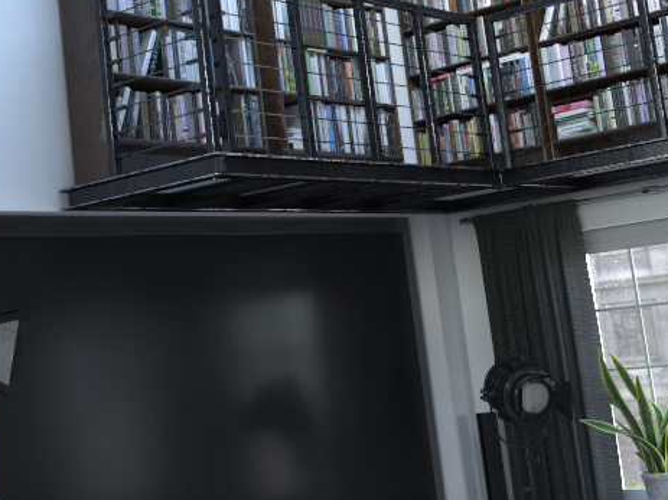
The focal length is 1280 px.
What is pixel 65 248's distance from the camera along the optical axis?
5.72 m

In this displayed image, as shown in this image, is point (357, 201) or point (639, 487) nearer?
point (357, 201)

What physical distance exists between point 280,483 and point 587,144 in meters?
2.64

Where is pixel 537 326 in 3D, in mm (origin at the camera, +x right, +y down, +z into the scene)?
(1175, 435, 7628)

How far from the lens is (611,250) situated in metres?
7.60

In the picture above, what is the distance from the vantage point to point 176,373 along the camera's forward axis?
618 centimetres

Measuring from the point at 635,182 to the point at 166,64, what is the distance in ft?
9.60

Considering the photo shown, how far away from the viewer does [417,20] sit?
6388 mm

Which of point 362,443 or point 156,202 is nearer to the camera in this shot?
point 156,202

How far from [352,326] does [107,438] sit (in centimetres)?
197

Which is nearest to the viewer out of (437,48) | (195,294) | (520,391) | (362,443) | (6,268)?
(6,268)

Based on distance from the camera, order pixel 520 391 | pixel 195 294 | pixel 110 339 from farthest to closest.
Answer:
pixel 520 391 → pixel 195 294 → pixel 110 339

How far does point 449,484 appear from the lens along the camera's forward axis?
25.8ft

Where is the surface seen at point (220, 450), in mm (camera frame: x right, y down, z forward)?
(-561, 974, 6354)

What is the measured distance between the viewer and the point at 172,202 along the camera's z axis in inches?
238

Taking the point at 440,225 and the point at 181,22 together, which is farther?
the point at 440,225

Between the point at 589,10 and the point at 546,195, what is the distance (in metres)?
1.11

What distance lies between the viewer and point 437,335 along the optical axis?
7.87m

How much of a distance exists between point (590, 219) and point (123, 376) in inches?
119

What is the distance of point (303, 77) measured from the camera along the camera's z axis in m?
5.56

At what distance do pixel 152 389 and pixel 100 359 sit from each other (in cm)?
35

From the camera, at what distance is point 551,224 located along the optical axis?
7.55m

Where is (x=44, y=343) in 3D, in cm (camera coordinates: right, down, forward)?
(-126, 41, 556)
